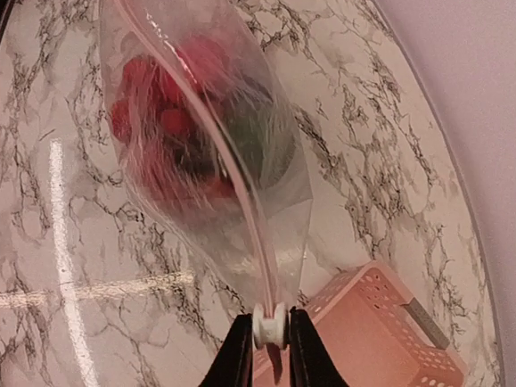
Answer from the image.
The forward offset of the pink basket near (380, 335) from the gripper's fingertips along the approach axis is 5.4 inches.
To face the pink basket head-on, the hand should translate 5.6 inches right and 9.2 inches down.
